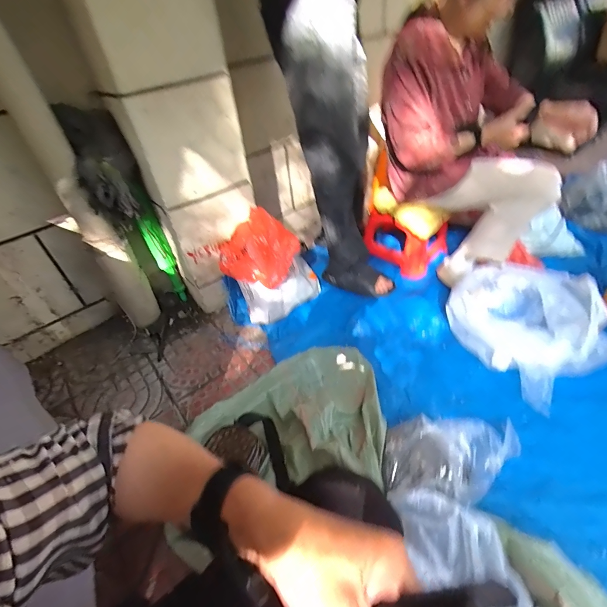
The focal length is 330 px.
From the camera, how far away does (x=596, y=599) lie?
54.7 centimetres

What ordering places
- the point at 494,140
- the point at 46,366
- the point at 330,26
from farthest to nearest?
the point at 46,366 > the point at 494,140 > the point at 330,26

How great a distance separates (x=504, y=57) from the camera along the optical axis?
1.88 m

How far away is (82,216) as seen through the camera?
0.96 meters

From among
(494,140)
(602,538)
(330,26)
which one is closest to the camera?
(602,538)

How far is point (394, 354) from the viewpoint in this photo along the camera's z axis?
1.09 metres

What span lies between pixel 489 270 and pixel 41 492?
46.39 inches

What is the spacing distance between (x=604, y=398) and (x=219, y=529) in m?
1.08

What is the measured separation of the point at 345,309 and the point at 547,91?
174.0 cm

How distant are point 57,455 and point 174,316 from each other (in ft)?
3.34

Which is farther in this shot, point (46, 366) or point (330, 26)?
point (46, 366)

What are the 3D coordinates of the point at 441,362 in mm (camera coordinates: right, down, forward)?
(433, 185, 1052)

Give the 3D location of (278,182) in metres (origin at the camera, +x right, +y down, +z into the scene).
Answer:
(-0.107, -0.508, 1.407)

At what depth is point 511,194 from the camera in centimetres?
108.0

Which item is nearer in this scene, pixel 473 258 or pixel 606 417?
pixel 606 417

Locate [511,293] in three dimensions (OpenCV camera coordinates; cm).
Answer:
(68.9, -3.2, 110.5)

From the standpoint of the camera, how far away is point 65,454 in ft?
0.87

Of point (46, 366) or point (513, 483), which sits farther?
point (46, 366)

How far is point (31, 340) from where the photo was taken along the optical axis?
43.28 inches

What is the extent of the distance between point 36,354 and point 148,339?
0.37m

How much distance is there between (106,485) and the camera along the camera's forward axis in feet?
0.91

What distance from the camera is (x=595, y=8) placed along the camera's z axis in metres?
1.86

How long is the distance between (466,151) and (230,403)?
1.00 meters
